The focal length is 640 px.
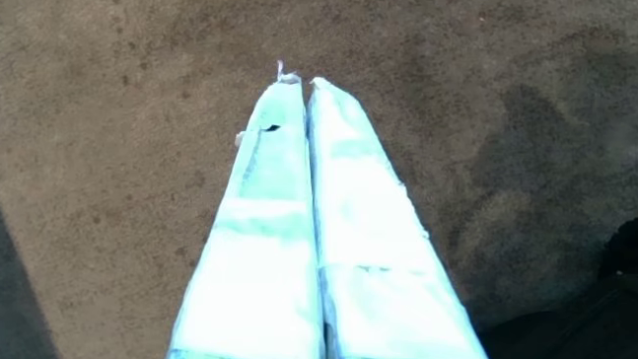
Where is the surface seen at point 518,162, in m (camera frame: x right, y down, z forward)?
(0.177, -0.017, 0.601)

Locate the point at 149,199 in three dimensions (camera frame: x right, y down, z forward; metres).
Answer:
(-0.157, 0.019, 0.579)

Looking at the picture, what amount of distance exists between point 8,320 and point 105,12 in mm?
308

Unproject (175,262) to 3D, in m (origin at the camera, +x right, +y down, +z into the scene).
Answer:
(-0.136, 0.078, 0.593)

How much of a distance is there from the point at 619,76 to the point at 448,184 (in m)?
0.177

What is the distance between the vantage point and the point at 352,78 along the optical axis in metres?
0.569

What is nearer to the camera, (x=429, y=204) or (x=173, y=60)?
(x=173, y=60)

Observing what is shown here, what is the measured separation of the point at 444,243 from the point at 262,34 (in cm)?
25.4

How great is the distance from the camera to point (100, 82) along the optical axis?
0.552 m

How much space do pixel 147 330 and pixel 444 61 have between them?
371mm

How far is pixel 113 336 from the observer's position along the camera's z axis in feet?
1.980

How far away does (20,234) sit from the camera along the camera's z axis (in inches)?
22.63

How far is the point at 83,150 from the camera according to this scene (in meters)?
0.563

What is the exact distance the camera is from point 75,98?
55.3 centimetres

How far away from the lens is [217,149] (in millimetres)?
574

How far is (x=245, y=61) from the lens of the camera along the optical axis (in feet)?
1.836

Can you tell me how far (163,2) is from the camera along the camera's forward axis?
1.779 ft

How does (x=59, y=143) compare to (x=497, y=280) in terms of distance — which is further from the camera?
(x=497, y=280)

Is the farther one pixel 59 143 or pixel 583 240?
pixel 583 240

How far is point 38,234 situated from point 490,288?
424mm

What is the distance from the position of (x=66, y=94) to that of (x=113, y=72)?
0.157 ft
